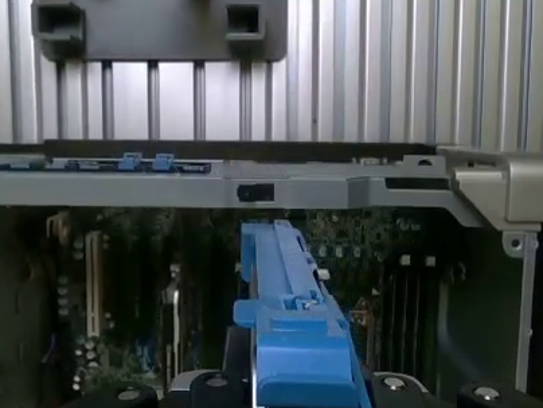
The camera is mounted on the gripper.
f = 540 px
Does the point at (85, 45) sit beyond the 20 centimeters mark from the camera? Answer in JSON.
Answer:
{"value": true}
Estimate the camera's range to the point at (206, 383). Use cm. Answer in JSON.
Answer:
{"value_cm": 11.2}
Which is closest to the camera between the point at (512, 234) and the point at (108, 366)? Answer in JSON.
Answer:
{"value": "point at (512, 234)"}
